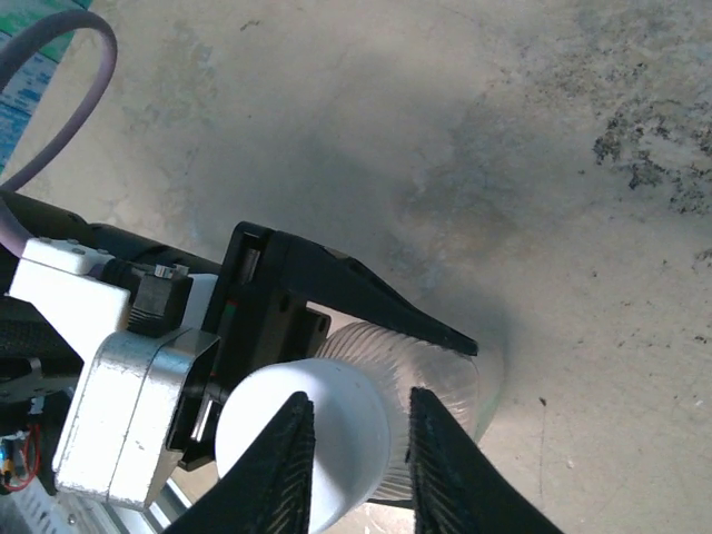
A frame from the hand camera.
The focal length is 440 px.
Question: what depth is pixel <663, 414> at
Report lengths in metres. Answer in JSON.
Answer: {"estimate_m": 0.237}

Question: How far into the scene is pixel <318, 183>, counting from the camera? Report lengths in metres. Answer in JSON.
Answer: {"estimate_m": 0.350}

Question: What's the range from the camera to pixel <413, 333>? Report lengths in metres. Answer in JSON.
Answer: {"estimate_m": 0.162}

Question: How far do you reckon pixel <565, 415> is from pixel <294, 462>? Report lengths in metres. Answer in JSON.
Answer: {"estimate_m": 0.233}

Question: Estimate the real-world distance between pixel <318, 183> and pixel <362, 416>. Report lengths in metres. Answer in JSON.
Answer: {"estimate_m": 0.268}

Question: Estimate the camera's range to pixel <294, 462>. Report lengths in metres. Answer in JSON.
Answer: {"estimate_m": 0.072}

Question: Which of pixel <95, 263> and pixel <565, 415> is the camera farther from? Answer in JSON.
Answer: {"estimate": "pixel <565, 415>"}

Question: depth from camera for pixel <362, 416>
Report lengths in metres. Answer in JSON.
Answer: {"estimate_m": 0.105}

